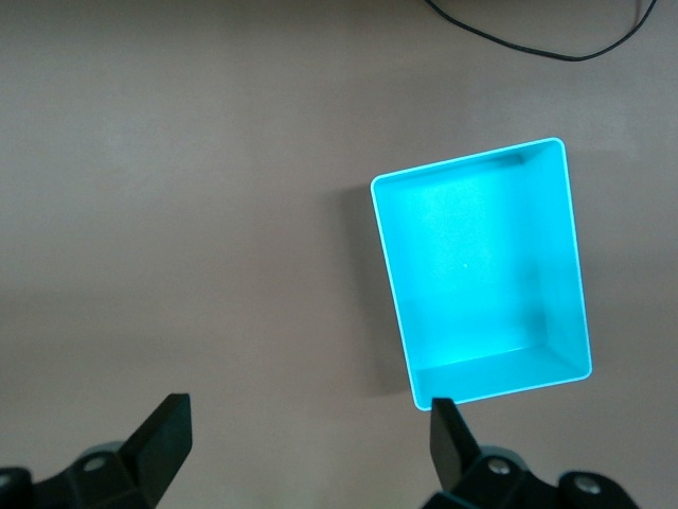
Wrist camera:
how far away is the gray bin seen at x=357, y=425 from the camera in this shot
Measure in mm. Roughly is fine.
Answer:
not in the image
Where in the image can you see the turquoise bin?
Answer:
x=481, y=278
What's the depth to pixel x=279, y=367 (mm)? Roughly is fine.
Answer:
652
